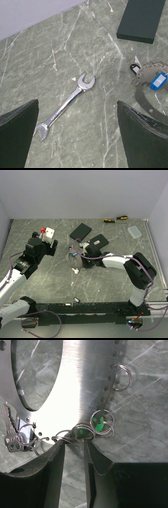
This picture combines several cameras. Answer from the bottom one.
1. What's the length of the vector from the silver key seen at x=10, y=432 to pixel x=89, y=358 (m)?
0.113 meters.
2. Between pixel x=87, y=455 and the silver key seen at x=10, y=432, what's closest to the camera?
Pixel x=87, y=455.
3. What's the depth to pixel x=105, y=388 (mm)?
137 millimeters.
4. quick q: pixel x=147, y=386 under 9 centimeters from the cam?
No.
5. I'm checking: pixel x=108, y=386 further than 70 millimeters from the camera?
Yes.
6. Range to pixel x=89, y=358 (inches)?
5.2 inches.
